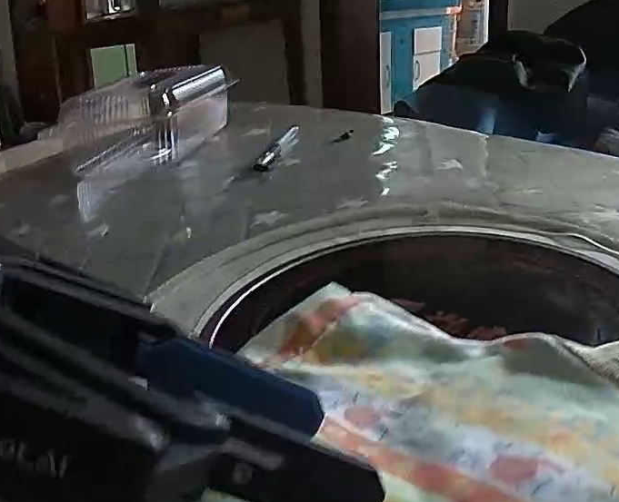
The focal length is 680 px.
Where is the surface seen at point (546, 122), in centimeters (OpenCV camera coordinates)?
(53.5, -31.8, 150.1)

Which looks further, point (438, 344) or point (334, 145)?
point (334, 145)

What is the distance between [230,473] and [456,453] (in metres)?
0.093

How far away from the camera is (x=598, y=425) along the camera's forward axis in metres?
0.195

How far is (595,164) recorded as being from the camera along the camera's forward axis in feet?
1.762

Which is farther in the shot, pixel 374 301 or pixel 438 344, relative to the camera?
pixel 374 301

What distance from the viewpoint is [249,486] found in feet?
0.418

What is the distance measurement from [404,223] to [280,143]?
22.3 cm

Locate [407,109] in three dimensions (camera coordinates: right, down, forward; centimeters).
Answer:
(21.9, -33.9, 157.2)

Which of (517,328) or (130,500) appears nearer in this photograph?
(130,500)

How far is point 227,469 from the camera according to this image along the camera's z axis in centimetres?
12.4

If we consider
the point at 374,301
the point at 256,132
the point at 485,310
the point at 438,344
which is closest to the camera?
the point at 438,344

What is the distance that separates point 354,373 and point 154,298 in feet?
0.515

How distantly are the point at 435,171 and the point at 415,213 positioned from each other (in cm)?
9.5

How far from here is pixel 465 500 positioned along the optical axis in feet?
0.564

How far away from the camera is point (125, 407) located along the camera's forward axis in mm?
111

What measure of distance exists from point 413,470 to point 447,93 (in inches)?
56.94

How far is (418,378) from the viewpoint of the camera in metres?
0.240

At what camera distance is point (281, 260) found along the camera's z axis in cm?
40.6

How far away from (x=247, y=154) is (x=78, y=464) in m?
0.546

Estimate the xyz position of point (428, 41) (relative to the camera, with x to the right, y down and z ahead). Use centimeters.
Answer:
(60.2, -118.0, 359.6)

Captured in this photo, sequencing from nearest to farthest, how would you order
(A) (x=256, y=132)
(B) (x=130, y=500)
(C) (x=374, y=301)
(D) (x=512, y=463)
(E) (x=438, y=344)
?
(B) (x=130, y=500) < (D) (x=512, y=463) < (E) (x=438, y=344) < (C) (x=374, y=301) < (A) (x=256, y=132)

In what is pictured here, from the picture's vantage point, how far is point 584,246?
39.0cm
